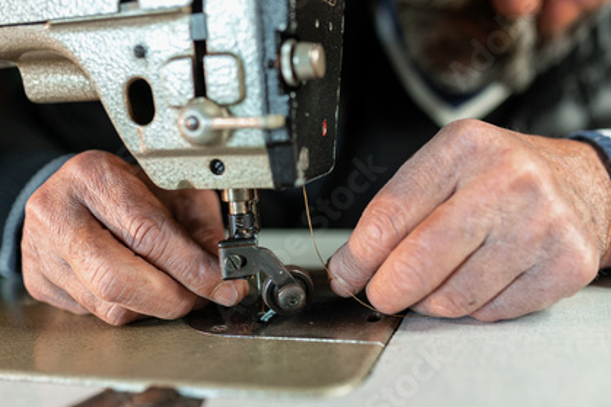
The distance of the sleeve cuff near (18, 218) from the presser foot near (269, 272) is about 15 cm.
